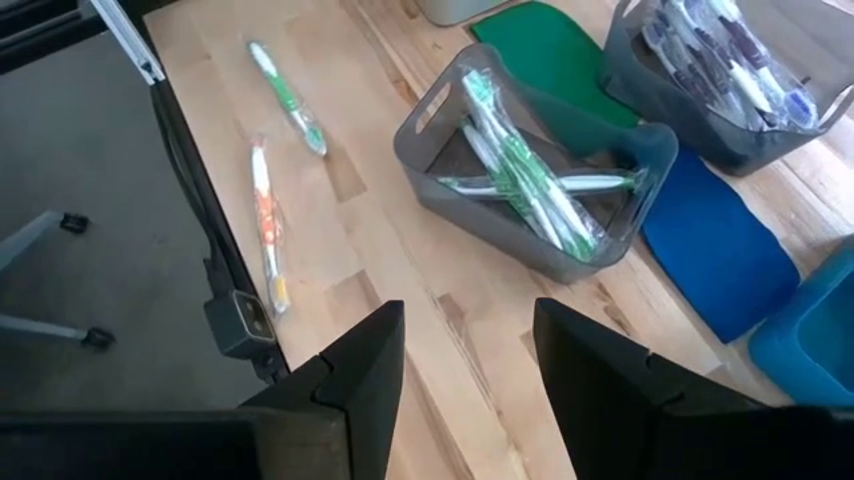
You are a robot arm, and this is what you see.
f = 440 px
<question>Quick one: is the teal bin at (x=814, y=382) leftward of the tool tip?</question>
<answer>Nope</answer>
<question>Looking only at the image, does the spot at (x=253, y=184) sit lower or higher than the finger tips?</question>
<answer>Higher</answer>
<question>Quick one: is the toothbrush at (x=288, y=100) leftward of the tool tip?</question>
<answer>Yep</answer>
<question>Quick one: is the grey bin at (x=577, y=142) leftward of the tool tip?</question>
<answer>Nope</answer>
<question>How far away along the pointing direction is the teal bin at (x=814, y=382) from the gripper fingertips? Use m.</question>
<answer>About 0.148 m</answer>
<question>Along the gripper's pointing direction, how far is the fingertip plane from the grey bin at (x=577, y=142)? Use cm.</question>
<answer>About 33.0 cm</answer>
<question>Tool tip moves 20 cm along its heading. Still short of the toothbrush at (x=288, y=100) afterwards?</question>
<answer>Yep</answer>
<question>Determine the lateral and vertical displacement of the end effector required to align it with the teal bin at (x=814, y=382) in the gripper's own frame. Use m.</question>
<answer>Right: 0.251 m, down: 0.141 m</answer>
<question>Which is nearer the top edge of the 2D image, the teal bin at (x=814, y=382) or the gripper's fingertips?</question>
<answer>The gripper's fingertips</answer>
